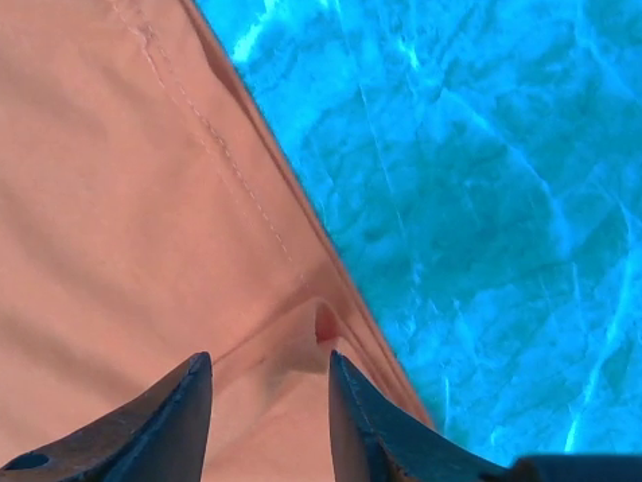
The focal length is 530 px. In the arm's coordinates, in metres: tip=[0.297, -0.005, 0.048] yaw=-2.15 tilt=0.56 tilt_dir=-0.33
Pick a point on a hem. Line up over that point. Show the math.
Hem: pixel (358, 323)
Spot straight below the gripper: (290, 317)
Gap right in the image ≈ 0.024 m
Gap up in the image ≈ -0.001 m
Image right, in the arm's axes = (cos(yaw), sin(yaw)) = (cos(-2.15), sin(-2.15)) = (-0.547, -0.837)
Image up, in the arm's axes = (-sin(yaw), cos(yaw)) = (0.837, -0.547)
Move = gap right * image right + gap up * image up = 0.024 * (-0.547, -0.837) + (-0.001) * (0.837, -0.547) = (-0.014, -0.020) m
Goal = tip + move = (0.297, -0.005) + (-0.014, -0.020) = (0.283, -0.025) m
Length of the move = sqrt((-0.014)^2 + (-0.020)^2) = 0.024 m
Lined up already (within 0.02 m)? 0.024 >= 0.02, so no
